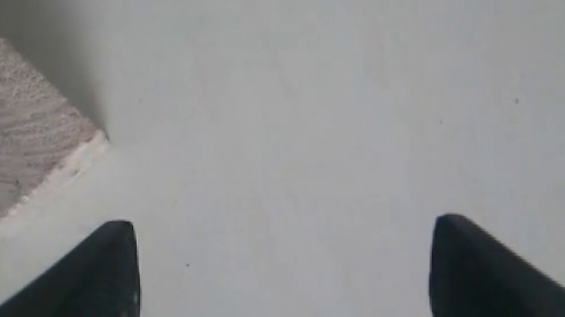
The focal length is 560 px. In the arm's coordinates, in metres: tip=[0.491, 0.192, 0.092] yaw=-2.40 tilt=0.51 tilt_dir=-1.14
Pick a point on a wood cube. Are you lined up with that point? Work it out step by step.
Wood cube: at (0, 141)
Going straight down, the gripper lands at: (226, 216)
Error right in the image ≈ -0.076 m
Error up in the image ≈ 0.026 m
Image right, in the arm's axes = (cos(yaw), sin(yaw)) = (cos(-2.40), sin(-2.40)) = (-0.737, -0.675)
Image up, in the arm's axes = (-sin(yaw), cos(yaw)) = (0.675, -0.737)
Move = error right × image right + error up × image up = -0.076 × (-0.737, -0.675) + 0.026 × (0.675, -0.737) = (0.074, 0.032) m
New position = tip + move = (0.491, 0.192) + (0.074, 0.032) = (0.565, 0.224) m
Length of the move = √(0.074² + 0.032²) = 0.081 m
Lined up (within 0.02 m)? 0.081 ≥ 0.02, so no
